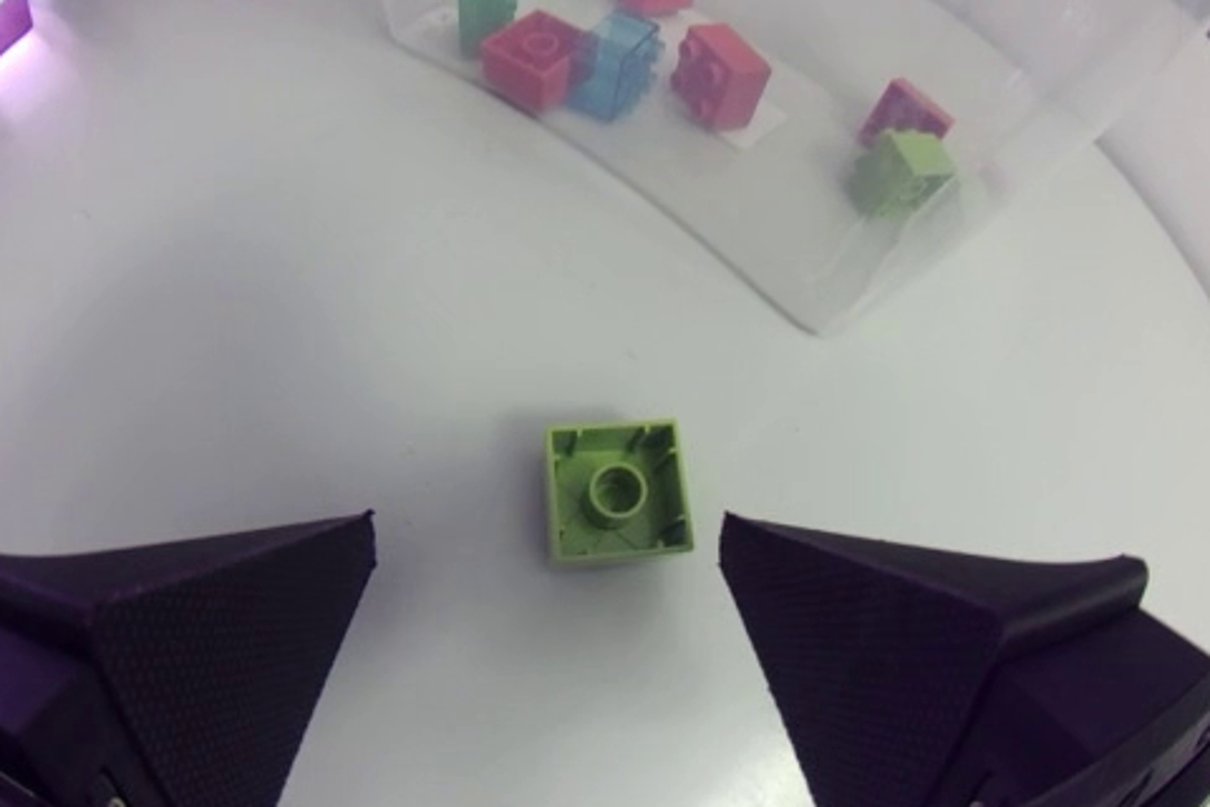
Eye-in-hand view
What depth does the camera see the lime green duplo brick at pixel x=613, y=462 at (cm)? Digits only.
13

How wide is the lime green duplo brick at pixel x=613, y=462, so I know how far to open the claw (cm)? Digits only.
3

